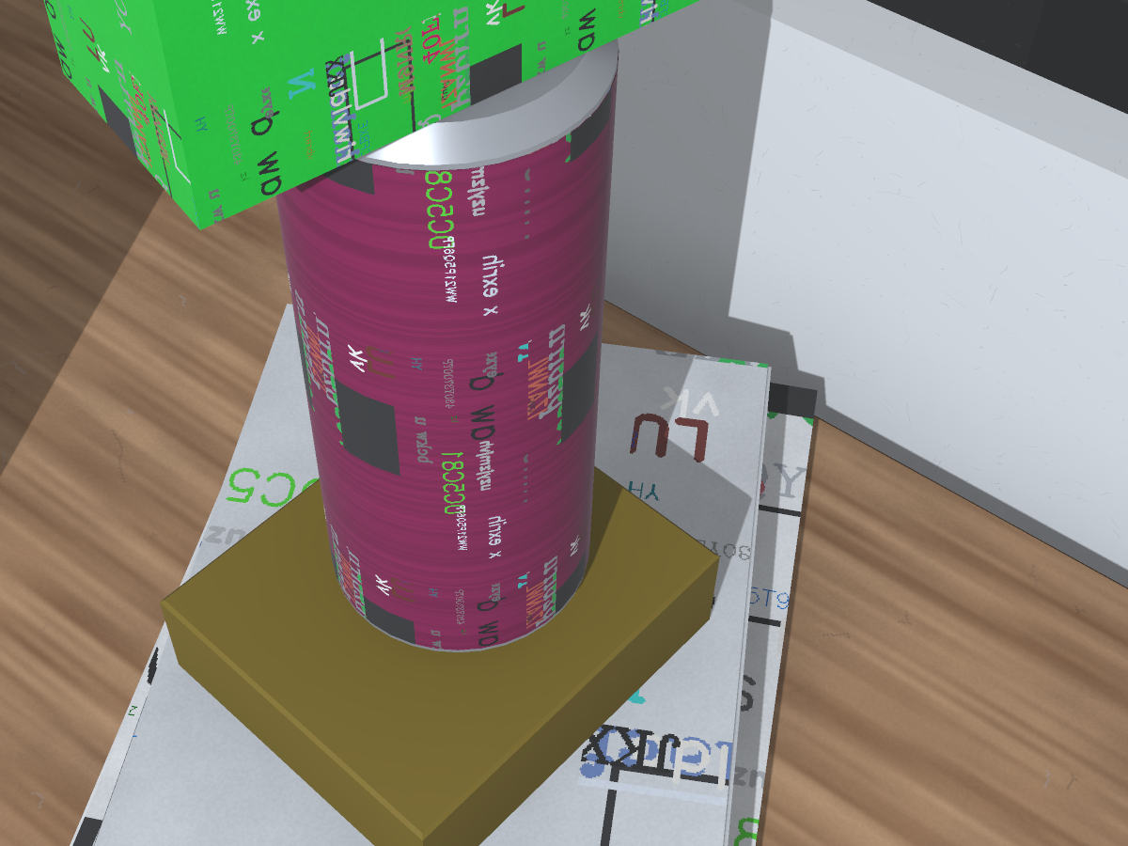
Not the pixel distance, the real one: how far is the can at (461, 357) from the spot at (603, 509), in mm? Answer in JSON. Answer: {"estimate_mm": 102}
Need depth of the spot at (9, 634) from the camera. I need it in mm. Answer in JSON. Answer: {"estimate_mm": 394}
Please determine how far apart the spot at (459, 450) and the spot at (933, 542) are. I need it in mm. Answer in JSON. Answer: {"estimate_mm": 187}
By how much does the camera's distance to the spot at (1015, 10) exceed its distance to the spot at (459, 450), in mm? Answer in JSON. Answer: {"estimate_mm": 1322}
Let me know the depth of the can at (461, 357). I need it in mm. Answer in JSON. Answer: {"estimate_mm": 252}
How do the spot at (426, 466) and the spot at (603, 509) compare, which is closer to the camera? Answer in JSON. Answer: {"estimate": "spot at (426, 466)"}
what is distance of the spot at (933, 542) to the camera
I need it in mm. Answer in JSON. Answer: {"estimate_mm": 417}
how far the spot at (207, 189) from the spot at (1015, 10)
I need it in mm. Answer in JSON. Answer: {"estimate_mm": 1519}
